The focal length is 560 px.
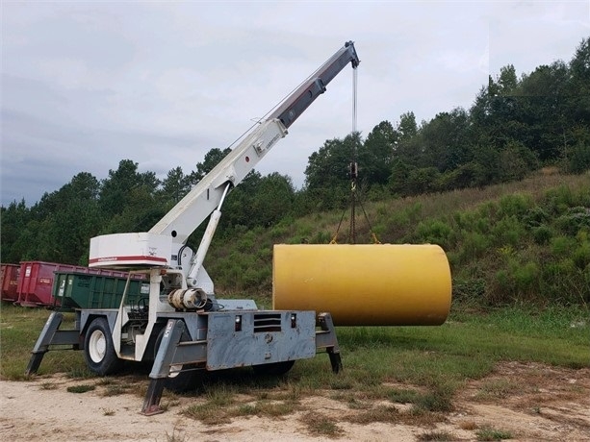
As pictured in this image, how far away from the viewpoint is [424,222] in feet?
77.3

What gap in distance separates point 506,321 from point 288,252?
24.0ft

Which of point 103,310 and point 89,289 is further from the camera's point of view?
point 89,289

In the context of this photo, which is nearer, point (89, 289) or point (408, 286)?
point (408, 286)

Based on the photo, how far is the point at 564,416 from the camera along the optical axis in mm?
6079

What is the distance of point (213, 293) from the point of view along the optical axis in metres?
8.92

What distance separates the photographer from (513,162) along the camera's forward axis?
33.4 m

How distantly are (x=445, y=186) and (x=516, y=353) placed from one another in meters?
26.9

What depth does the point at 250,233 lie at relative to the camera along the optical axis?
33.8 meters

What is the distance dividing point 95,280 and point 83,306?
890 mm

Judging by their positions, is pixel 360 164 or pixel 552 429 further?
pixel 360 164

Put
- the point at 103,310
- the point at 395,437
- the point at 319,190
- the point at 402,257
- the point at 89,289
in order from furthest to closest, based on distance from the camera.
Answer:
the point at 319,190, the point at 89,289, the point at 402,257, the point at 103,310, the point at 395,437

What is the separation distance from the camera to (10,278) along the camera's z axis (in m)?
22.8

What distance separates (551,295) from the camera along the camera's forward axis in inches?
635

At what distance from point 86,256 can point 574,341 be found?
2737 centimetres

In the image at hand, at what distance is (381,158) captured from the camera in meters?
52.6

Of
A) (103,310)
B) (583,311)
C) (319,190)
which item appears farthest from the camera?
(319,190)

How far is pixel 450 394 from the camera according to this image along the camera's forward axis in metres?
6.78

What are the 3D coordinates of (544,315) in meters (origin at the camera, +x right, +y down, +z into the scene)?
(6.75, 2.57, 15.06)

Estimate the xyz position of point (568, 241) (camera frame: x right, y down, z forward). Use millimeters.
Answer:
(8636, 654, 17586)

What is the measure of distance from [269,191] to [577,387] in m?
33.7

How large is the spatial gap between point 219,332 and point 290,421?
1685mm

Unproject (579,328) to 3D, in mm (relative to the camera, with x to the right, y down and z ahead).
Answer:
(6687, 2519, 13064)
